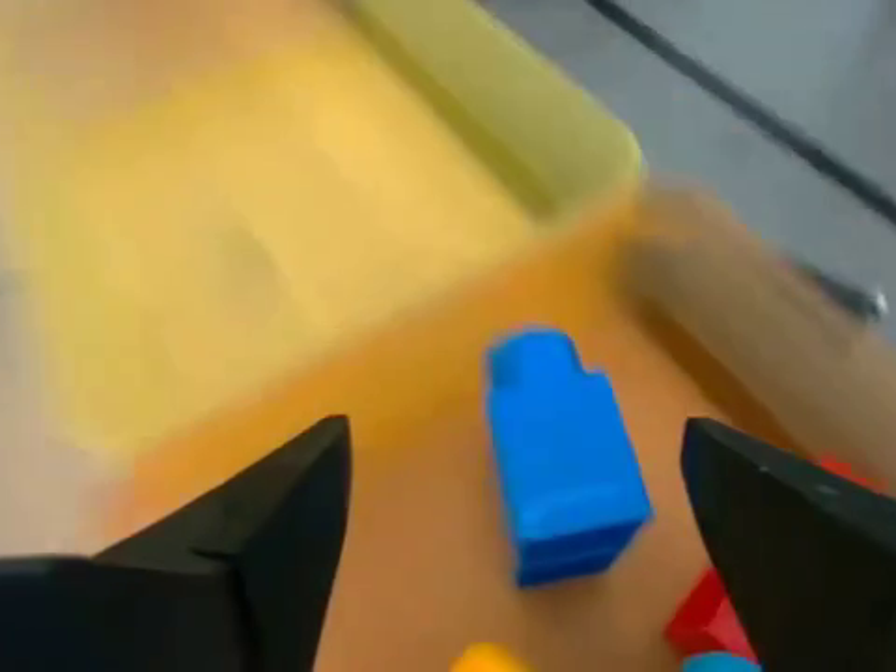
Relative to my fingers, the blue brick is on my right.
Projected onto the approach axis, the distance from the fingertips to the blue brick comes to 1.0 inches.
